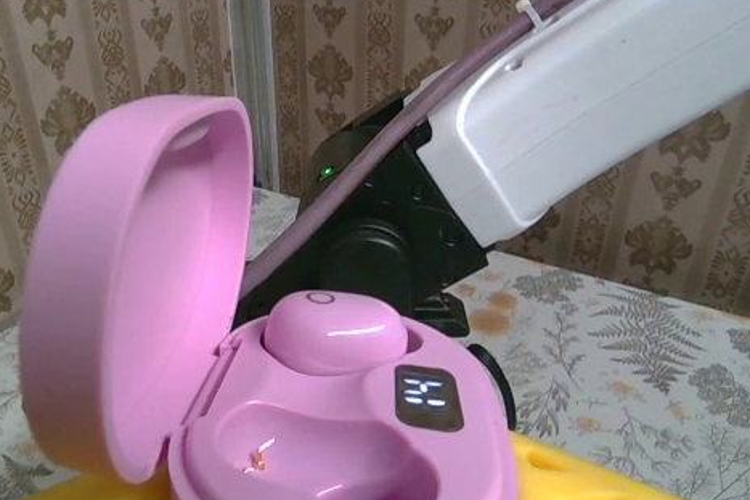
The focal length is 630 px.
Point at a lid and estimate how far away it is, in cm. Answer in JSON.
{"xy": [142, 303], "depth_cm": 8.0}
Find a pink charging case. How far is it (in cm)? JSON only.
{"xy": [328, 434], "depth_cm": 7.5}
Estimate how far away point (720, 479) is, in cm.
44.1
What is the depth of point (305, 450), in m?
0.074
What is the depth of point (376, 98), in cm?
79.8
